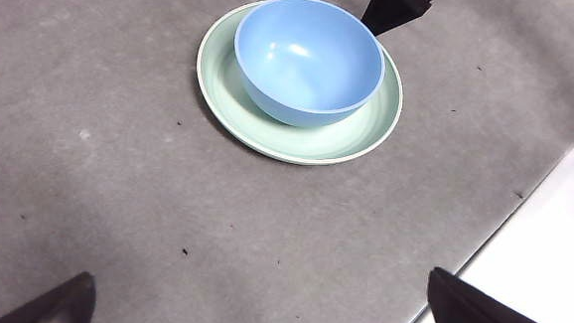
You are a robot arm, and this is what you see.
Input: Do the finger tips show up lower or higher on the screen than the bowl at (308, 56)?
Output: lower
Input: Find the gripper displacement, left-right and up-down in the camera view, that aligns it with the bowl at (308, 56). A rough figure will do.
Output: 4 centimetres to the right and 2 centimetres up
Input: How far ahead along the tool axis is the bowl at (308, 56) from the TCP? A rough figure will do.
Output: 37 centimetres
